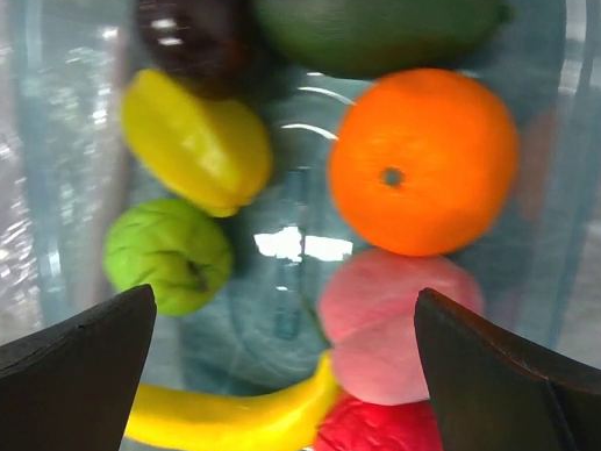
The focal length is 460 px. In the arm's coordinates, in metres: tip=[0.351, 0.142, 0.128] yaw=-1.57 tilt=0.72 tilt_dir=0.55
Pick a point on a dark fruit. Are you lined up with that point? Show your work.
Dark fruit: pixel (193, 13)
Spot straight below the gripper: (377, 224)
Offset right in the image ~ -0.067 m
Offset up in the image ~ 0.100 m
Image right, in the arm's axes = (cos(yaw), sin(yaw)) = (cos(-1.57), sin(-1.57)) = (0.001, -1.000)
Image up, in the arm's axes = (-sin(yaw), cos(yaw)) = (1.000, 0.001)
Move = offset right * image right + offset up * image up = -0.067 * (0.001, -1.000) + 0.100 * (1.000, 0.001) = (0.100, 0.067) m
Goal = tip + move = (0.351, 0.142) + (0.100, 0.067) = (0.451, 0.209) m
Distance to move = sqrt(0.100**2 + 0.067**2) = 0.120 m
Lined up (within 0.02 m)? 0.120 >= 0.02, so no
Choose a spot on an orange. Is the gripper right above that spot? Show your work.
Orange: pixel (421, 170)
Spot straight below the gripper: (377, 224)
Offset right in the image ~ 0.034 m
Offset up in the image ~ 0.039 m
Image right, in the arm's axes = (cos(yaw), sin(yaw)) = (cos(-1.57), sin(-1.57)) = (0.001, -1.000)
Image up, in the arm's axes = (-sin(yaw), cos(yaw)) = (1.000, 0.001)
Move = offset right * image right + offset up * image up = 0.034 * (0.001, -1.000) + 0.039 * (1.000, 0.001) = (0.039, -0.034) m
Goal = tip + move = (0.351, 0.142) + (0.039, -0.034) = (0.390, 0.108) m
Distance to move = sqrt(0.039**2 + (-0.034)**2) = 0.052 m
Lined up (within 0.02 m)? 0.052 >= 0.02, so no
